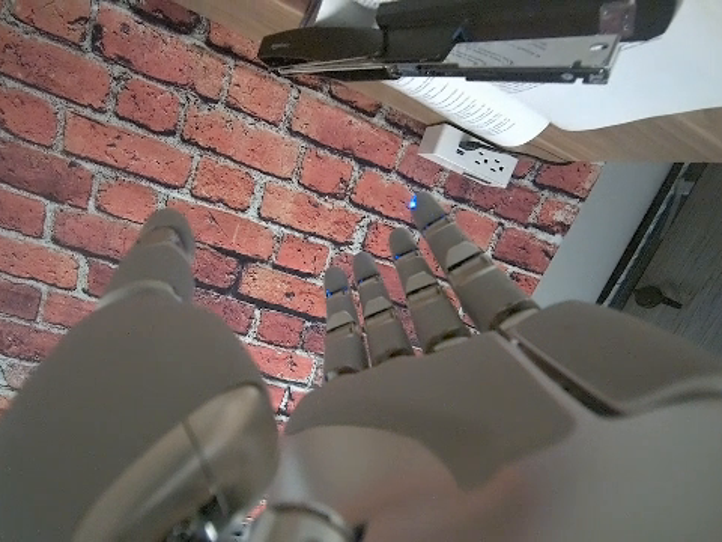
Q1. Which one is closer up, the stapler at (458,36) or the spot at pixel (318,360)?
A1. stapler at (458,36)

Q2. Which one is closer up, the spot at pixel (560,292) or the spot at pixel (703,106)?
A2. spot at pixel (703,106)

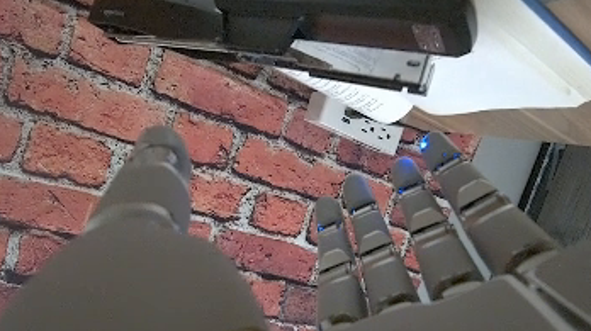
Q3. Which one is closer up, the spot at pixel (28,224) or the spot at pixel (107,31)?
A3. spot at pixel (107,31)

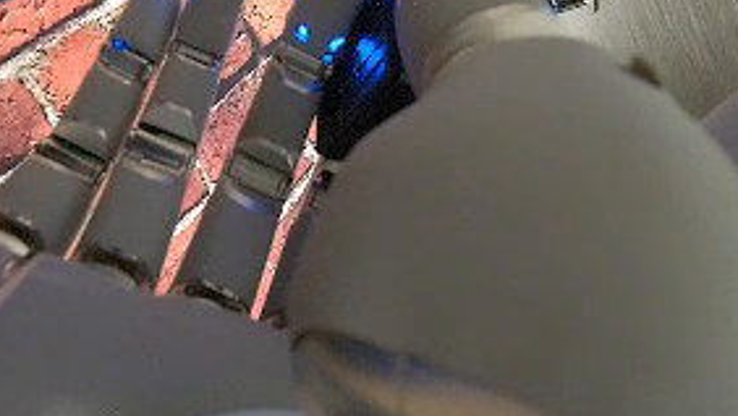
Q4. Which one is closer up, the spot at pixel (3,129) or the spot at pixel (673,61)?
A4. spot at pixel (3,129)

